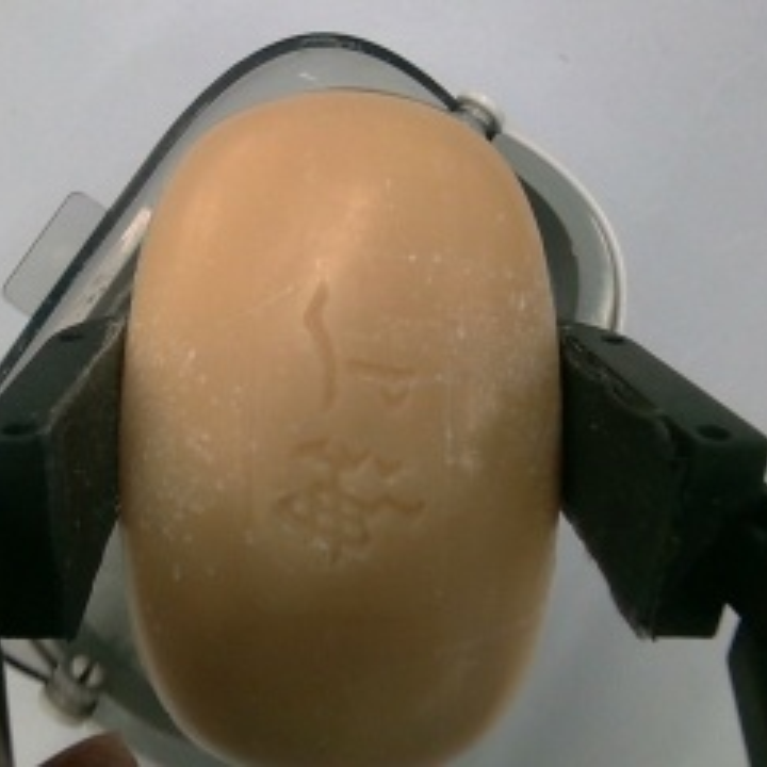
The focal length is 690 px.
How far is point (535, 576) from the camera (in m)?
0.08
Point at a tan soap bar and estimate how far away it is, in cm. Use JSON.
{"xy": [340, 385], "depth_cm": 7.4}
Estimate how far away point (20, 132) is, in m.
0.18
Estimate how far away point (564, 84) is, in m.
0.17
